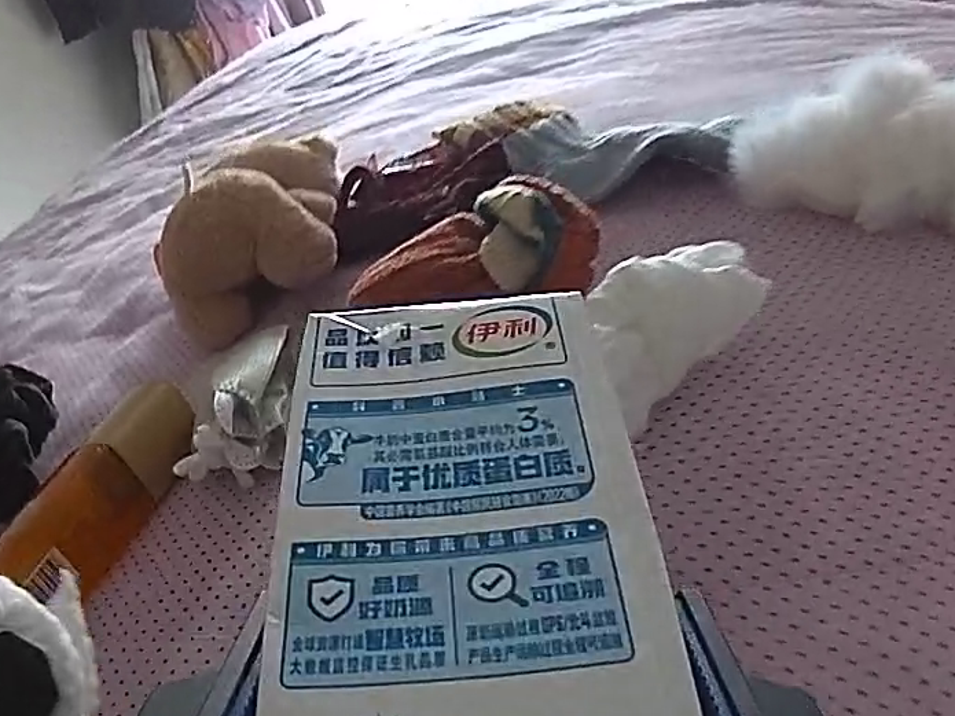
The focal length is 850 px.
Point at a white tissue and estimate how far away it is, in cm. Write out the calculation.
Position in the image: (671, 311)
Edges: (612, 268), (703, 357)
Size in pixels = sqrt((703 - 612)^2 + (357 - 268)^2) = 127 px
Actual size: about 3.4 cm
Depth = focal length * actual size / size in pixels = 850 * 3.4 / 127 = 22.8 cm
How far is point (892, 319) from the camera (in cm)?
22.5
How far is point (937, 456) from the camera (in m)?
0.18
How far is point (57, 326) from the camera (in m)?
0.46
